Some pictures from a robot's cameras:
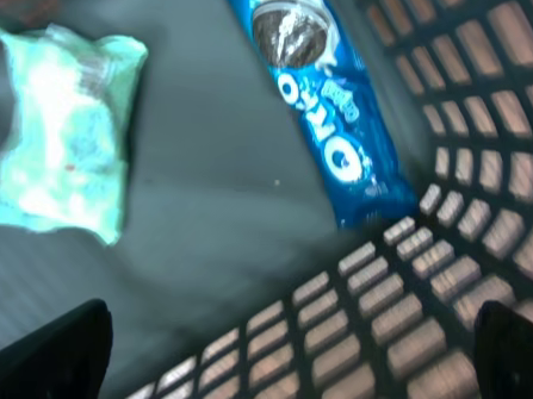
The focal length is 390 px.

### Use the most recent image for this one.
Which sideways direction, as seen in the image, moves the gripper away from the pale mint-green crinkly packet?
Right

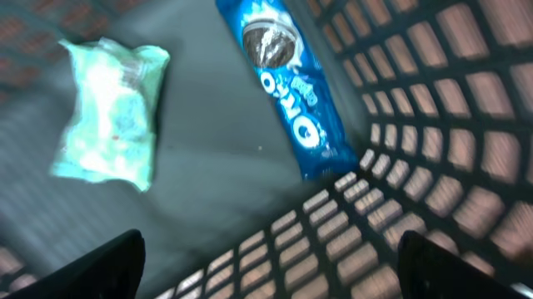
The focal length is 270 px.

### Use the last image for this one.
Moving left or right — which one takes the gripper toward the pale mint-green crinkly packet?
Left

